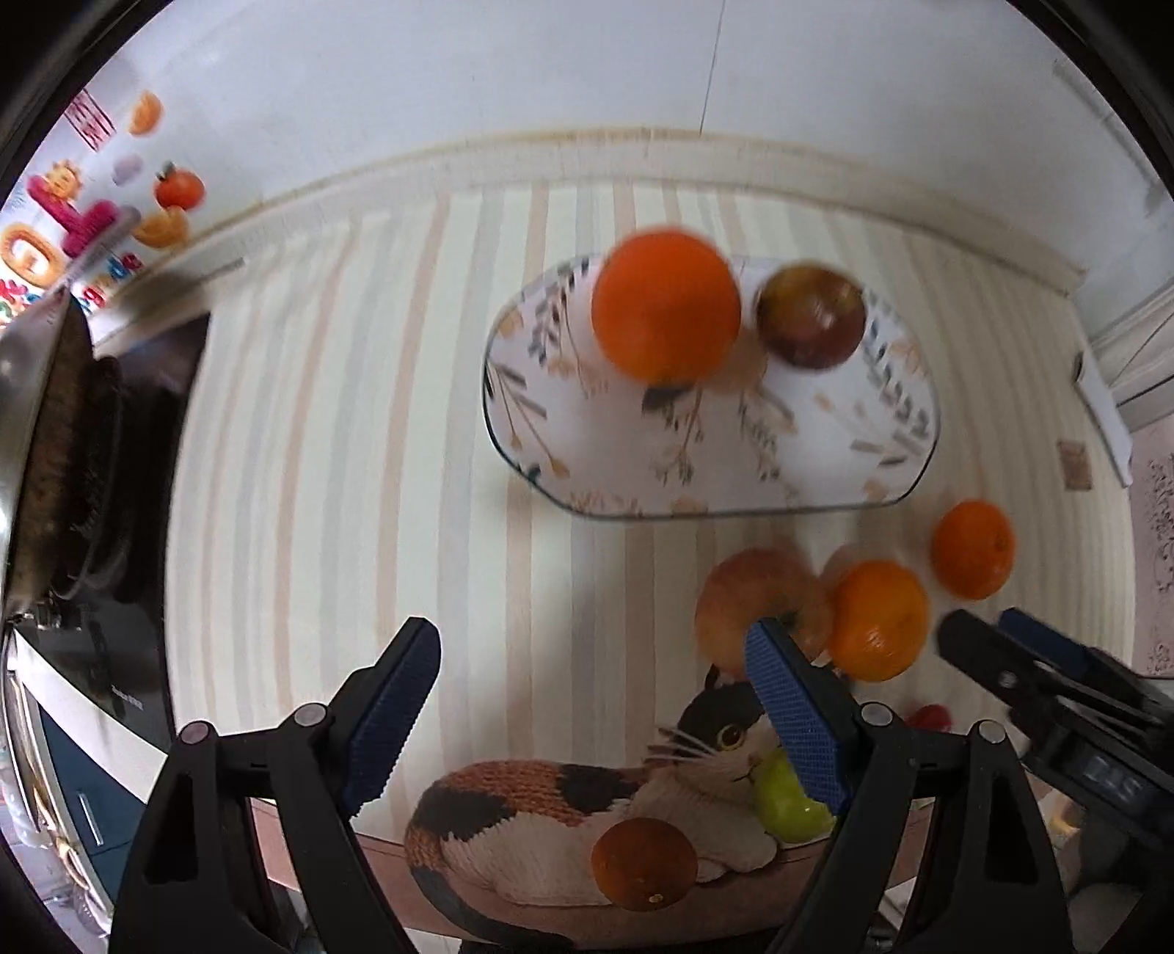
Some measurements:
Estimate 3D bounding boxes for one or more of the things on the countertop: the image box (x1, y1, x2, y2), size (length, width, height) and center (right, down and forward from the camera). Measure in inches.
1. brown round fruit: [756, 264, 867, 370]; [2.4, 1.9, 2.5]; [4.8, -3.2, 9.0] in

